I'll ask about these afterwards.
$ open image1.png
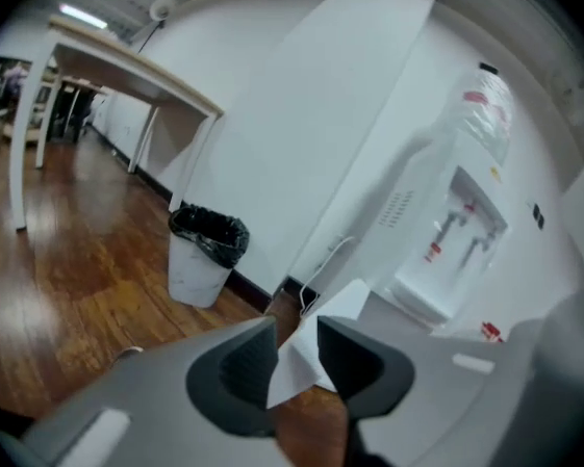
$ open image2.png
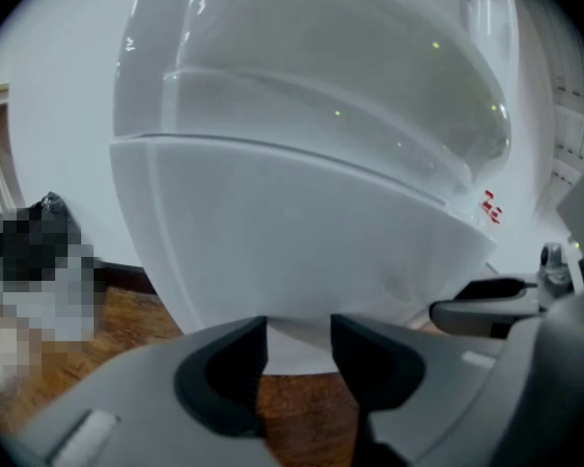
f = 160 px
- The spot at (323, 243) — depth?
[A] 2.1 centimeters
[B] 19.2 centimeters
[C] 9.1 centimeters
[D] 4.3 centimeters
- C
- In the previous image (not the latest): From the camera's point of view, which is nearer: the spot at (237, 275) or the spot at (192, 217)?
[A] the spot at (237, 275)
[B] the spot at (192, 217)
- B
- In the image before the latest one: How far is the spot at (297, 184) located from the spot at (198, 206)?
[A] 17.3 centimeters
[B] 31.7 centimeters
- B
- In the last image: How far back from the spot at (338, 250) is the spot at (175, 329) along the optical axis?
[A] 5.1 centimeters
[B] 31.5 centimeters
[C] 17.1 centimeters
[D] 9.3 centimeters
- C
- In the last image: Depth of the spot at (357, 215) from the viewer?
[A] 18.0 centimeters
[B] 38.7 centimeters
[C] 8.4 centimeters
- C
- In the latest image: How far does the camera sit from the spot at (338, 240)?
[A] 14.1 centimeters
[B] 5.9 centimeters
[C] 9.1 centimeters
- C
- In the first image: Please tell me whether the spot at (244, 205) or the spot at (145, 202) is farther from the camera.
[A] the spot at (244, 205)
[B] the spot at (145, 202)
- B
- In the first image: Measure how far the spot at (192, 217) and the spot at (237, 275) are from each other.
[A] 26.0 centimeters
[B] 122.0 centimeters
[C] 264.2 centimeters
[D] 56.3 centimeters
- A
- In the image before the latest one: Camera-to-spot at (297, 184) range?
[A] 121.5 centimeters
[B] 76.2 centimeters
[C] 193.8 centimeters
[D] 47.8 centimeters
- D
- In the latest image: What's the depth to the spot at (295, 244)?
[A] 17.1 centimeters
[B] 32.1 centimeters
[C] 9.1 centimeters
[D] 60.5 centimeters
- C
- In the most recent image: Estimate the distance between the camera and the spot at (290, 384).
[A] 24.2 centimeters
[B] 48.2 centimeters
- A
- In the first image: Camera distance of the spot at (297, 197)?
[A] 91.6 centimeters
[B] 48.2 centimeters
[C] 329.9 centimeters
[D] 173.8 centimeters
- B
